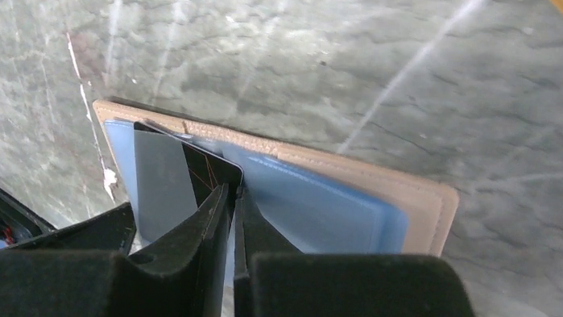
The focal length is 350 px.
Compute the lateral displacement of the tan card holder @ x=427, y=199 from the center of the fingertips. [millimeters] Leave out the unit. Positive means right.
63

